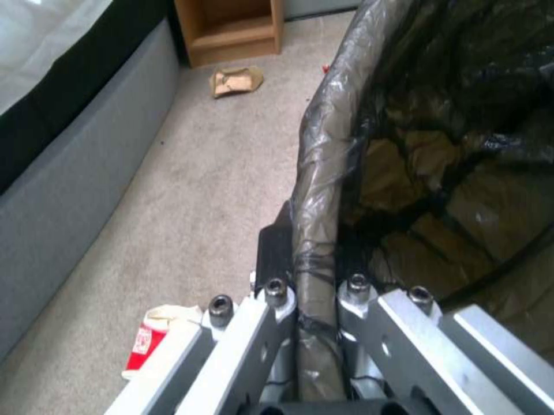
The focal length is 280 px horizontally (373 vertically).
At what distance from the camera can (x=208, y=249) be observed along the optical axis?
647 millimetres

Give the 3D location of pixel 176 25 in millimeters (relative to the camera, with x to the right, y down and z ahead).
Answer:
(-443, -610, 1245)

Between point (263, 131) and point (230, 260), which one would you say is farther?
point (263, 131)

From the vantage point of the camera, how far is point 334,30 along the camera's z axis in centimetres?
134.0

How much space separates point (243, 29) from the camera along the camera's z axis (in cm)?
131.9

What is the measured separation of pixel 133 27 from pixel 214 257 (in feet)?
2.17

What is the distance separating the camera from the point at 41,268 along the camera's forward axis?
602 mm

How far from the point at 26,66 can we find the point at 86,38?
211mm

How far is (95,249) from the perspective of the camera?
696mm

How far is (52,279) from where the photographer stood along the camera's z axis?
62.7 cm

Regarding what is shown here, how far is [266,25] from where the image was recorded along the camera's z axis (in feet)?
4.30

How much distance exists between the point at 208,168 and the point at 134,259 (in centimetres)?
28.0

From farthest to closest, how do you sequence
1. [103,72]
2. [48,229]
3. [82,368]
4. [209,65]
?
[209,65], [103,72], [48,229], [82,368]

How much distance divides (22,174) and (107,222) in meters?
0.21

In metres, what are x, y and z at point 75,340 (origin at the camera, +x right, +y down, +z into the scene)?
(-0.393, 0.187, 0.556)

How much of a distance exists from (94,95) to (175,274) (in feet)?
1.45

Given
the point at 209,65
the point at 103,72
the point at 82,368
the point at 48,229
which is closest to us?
the point at 82,368

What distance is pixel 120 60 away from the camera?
847 millimetres

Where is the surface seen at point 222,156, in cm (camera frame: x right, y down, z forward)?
(-16.5, -12.4, 85.8)

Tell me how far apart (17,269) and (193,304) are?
1.140ft

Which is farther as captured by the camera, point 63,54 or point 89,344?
point 63,54

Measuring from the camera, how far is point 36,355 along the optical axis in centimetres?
54.9
